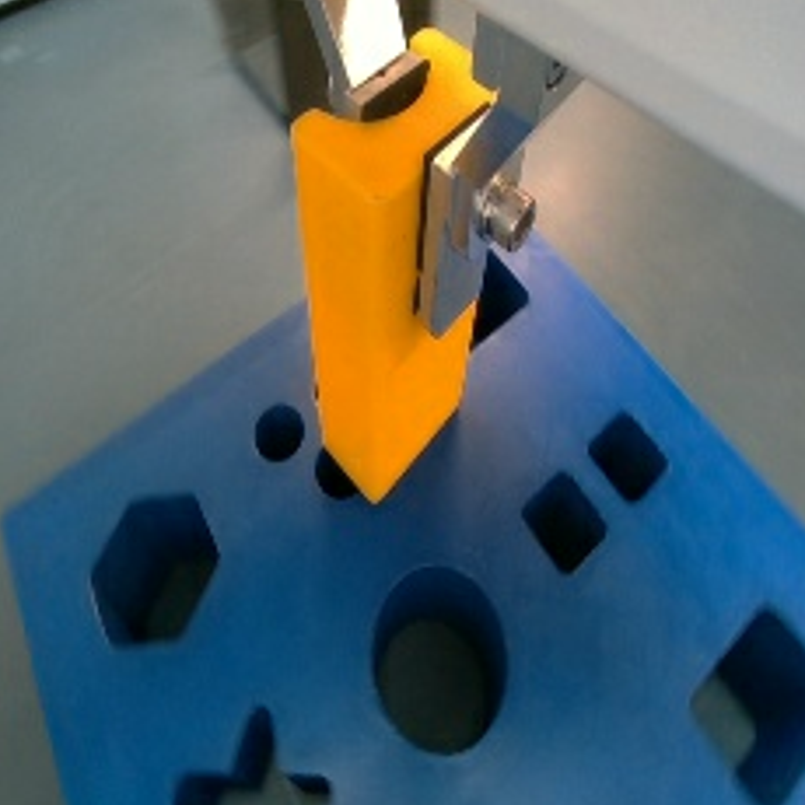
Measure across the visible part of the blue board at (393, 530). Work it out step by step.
Actual size ≈ 28.0 cm
Edge pixels: (5, 530), (803, 530)
Apparent size = 803 - 5 = 798 px
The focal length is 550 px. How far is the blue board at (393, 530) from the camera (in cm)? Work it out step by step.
Depth = focal length · actual size / apparent size = 550 · 28.0 / 798 = 19.3 cm
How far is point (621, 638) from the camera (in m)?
0.17
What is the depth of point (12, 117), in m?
0.38
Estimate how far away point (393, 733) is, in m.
0.16
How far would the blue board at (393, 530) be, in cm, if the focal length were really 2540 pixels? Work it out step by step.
Depth = focal length · actual size / apparent size = 2540 · 28.0 / 798 = 89.1 cm
